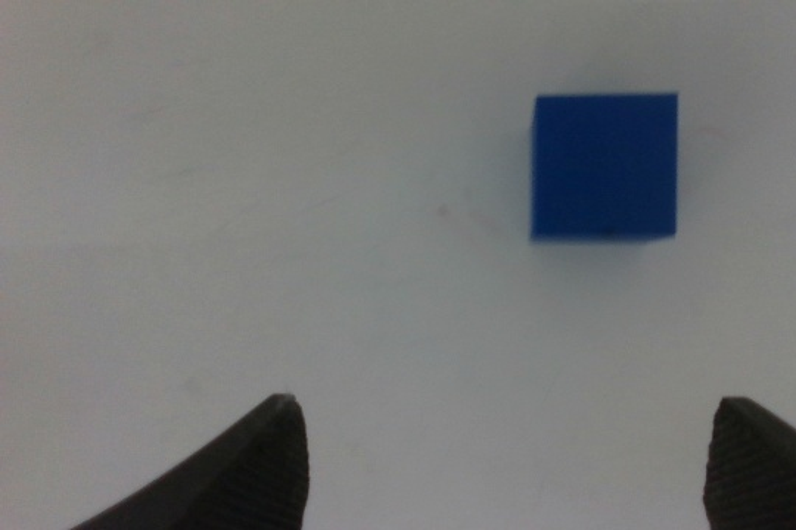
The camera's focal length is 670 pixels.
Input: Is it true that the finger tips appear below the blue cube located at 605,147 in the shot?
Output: Yes.
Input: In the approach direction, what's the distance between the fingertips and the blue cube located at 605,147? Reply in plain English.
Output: In the gripper's forward direction, the gap from the tips to the blue cube located at 605,147 measures 0.140 m.
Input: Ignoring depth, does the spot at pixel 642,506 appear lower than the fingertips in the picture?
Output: Yes.
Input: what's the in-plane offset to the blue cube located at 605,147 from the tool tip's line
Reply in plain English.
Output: For the TCP to aim directly at the blue cube located at 605,147, the required in-plane correction is 0.041 m to the right and 0.027 m up.
